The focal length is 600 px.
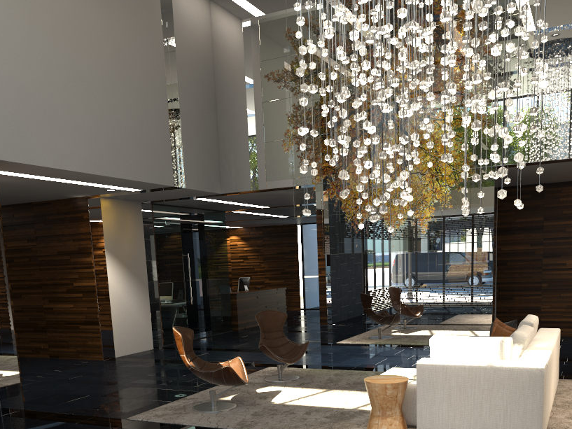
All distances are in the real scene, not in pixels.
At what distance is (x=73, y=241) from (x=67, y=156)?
3.18 metres

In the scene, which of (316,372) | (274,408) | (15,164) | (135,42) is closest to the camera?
(274,408)

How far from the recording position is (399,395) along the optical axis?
495 cm

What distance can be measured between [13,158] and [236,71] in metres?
4.72

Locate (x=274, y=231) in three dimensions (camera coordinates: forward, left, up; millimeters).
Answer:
(20504, 393, -592)

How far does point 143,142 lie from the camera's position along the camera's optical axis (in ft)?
30.6

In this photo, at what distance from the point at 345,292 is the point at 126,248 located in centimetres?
420

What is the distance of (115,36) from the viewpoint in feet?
29.8

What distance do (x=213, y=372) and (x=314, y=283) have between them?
14097 millimetres

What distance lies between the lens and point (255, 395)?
275 inches

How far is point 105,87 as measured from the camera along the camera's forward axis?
8750 millimetres

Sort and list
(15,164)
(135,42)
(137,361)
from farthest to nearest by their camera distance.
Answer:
(137,361)
(135,42)
(15,164)

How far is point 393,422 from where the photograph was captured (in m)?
4.92

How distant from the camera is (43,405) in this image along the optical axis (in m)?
6.94

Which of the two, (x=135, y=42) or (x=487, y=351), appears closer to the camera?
(x=487, y=351)

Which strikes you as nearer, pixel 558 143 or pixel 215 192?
pixel 558 143

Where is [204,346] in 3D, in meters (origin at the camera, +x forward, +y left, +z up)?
(11.80, 1.64, -2.56)

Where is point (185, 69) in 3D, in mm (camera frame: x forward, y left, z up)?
(10461, 1583, 2193)

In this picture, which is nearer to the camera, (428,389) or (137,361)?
(428,389)

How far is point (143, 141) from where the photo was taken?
932cm

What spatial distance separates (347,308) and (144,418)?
15.1 feet

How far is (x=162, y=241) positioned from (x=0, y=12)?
221 inches

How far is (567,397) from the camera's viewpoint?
20.2ft
